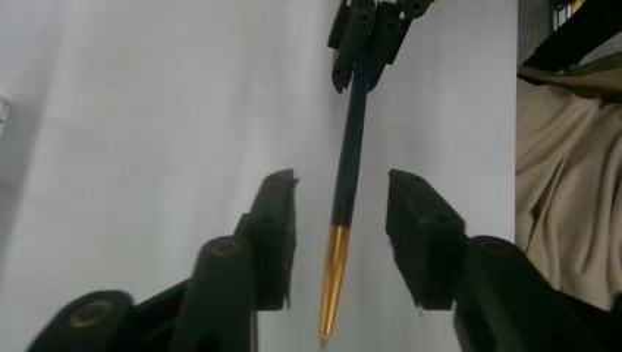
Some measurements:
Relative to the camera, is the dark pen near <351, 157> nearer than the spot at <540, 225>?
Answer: yes
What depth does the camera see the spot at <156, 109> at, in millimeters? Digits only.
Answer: 185
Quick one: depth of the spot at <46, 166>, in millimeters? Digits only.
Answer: 168
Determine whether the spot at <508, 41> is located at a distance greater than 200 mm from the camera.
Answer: yes
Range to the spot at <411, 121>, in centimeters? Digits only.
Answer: 22.1
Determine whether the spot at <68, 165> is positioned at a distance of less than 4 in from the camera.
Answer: no
